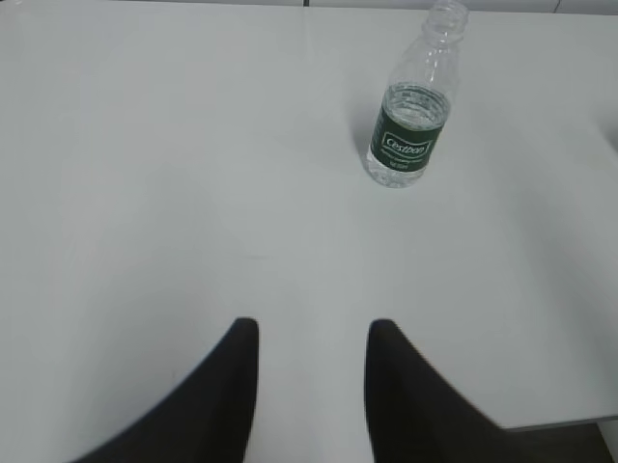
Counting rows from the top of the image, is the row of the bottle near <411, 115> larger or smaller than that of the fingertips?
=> The row number is smaller for the bottle near <411, 115>.
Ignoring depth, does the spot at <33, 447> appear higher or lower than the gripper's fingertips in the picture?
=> The spot at <33, 447> is lower in the picture.
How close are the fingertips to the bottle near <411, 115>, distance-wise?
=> Around 31.6 centimeters, I'd say.
